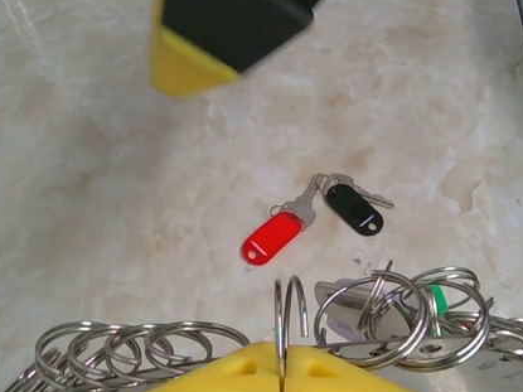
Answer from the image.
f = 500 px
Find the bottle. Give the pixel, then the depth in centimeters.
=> Not in view
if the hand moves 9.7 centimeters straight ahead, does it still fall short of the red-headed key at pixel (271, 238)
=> Yes
